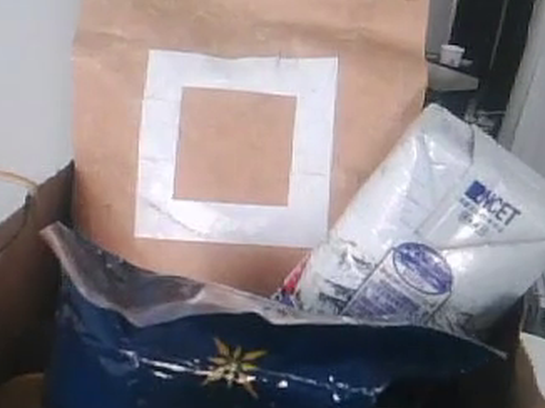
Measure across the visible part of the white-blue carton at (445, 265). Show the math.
Real span ~ 4.6 cm
Endpoints: (356, 196), (503, 310)
Span in the image = sqrt((503 - 356)**2 + (310 - 196)**2) = 186 px
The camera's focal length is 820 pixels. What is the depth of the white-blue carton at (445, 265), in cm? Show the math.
Depth = focal length * real span / span in the image = 820 * 4.6 / 186 = 20.3 cm
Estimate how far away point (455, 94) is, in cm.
233.7
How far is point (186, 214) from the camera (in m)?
0.28
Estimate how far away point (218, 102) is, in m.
0.28
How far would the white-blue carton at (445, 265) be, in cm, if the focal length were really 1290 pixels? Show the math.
Depth = focal length * real span / span in the image = 1290 * 4.6 / 186 = 31.9 cm
